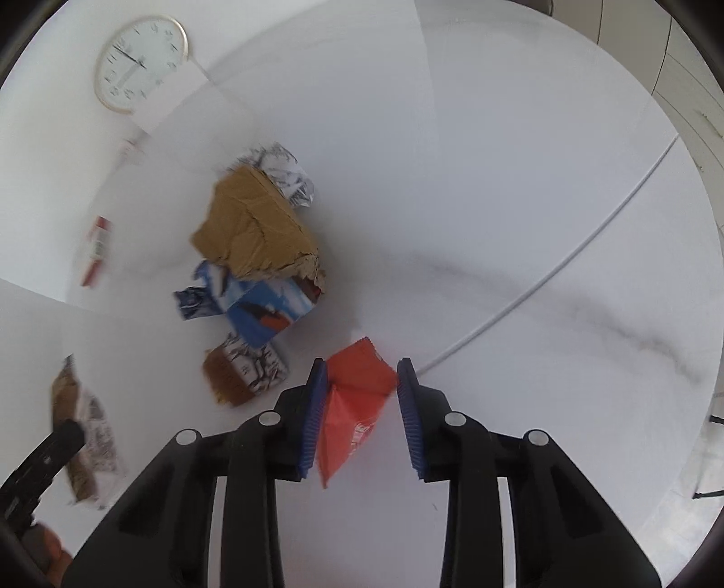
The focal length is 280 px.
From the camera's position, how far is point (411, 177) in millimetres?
186

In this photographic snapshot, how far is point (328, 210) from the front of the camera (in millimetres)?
199

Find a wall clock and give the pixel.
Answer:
[140,64]

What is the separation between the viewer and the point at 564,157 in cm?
15.5

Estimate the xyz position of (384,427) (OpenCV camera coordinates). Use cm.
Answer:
(1.3, 7.6, 15.0)

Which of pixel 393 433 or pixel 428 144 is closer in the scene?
pixel 393 433

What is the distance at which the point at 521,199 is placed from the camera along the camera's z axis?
0.521 ft

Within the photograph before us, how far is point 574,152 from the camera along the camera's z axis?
15.3 cm

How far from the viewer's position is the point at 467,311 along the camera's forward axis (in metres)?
0.154

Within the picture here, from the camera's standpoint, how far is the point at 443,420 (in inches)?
3.13

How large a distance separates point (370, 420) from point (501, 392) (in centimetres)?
7.5

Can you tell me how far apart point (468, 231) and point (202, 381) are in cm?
23.0

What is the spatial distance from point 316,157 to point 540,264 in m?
0.195

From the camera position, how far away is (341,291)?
180mm

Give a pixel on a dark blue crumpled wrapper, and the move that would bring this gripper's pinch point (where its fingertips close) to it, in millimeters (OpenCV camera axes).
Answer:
(195, 305), offset (-122, -31, 48)

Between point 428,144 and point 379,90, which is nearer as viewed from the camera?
point 428,144

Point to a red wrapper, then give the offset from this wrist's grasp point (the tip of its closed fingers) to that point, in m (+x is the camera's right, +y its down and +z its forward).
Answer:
(355, 398), offset (-0.004, 0.009, -0.008)

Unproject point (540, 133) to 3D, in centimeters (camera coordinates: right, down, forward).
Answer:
(14.8, -13.6, 16.5)

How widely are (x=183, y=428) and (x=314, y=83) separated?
1.306 ft

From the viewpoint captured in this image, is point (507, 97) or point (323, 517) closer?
point (323, 517)
